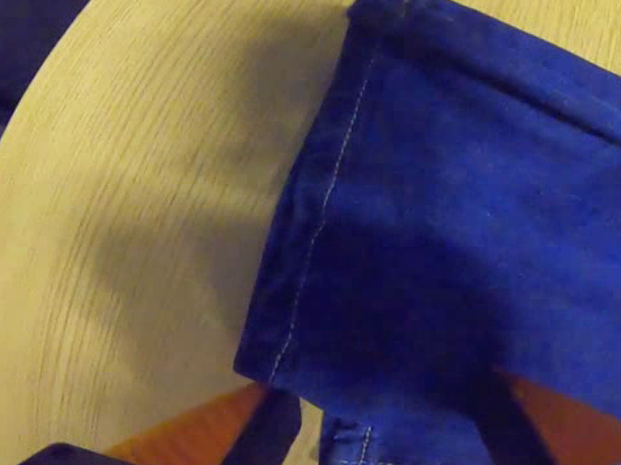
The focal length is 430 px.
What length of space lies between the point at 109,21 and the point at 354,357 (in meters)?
0.207

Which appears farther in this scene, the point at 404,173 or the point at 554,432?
the point at 404,173

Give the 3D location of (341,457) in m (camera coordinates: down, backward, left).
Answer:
(0.098, -0.138, -0.008)

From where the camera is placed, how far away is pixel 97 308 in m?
0.161

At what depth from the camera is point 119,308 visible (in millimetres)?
159

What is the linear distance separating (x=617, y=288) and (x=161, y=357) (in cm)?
18.3

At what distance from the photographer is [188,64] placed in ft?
0.527

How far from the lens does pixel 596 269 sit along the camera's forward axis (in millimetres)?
131

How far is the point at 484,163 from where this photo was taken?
5.50 inches

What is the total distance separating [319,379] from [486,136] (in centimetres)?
11.8

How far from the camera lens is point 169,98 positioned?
0.161 m

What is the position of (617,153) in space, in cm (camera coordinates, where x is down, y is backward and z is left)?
(-3.4, -13.0, -12.0)

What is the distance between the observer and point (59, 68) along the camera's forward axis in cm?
17.0

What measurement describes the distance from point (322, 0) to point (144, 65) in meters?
0.085

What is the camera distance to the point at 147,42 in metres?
0.164

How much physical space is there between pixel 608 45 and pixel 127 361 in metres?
0.267

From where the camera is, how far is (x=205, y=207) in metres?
0.156

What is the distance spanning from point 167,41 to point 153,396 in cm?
17.3

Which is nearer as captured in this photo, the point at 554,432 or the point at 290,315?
the point at 554,432

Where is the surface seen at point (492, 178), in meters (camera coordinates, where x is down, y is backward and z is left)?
(-0.022, -0.139, -0.065)
